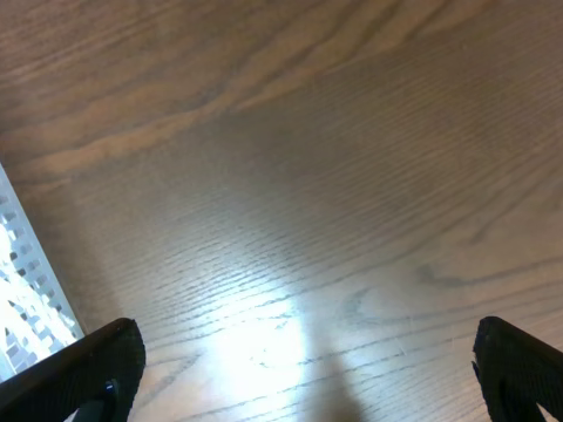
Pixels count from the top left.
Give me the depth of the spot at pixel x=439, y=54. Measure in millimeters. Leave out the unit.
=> 288
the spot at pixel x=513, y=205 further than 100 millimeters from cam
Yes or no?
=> Yes.
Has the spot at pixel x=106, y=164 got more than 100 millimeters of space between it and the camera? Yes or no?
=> Yes.
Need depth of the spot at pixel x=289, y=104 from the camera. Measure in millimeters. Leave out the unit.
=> 297
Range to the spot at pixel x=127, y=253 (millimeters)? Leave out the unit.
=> 324
